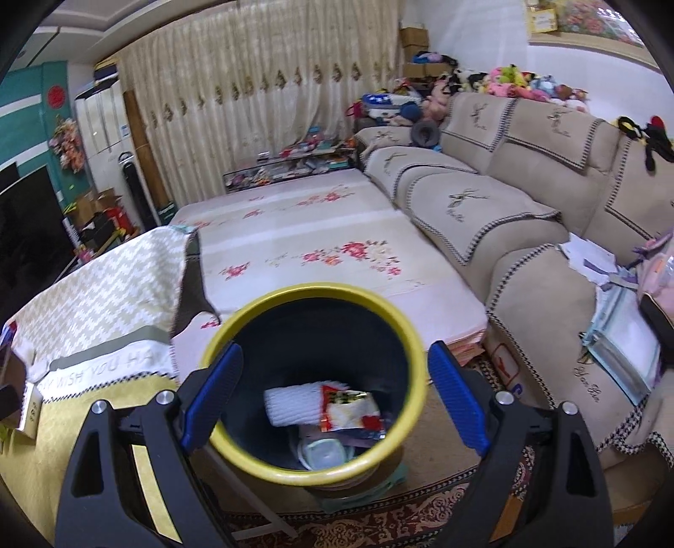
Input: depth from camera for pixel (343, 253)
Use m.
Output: Pixel (343, 253) sits 1.265 meters from the camera.
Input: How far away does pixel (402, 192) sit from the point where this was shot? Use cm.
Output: From the lens, pixel (402, 192) is about 139.9 centimeters away.
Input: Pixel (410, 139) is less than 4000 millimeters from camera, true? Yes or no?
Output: Yes.
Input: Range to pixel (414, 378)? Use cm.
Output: Pixel (414, 378) appears at a camera distance of 21.6 centimeters.
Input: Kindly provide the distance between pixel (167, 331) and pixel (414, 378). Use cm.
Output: The estimated distance from pixel (414, 378) to pixel (167, 331) is 27.3 centimeters.
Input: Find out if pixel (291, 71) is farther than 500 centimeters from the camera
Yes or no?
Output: No.
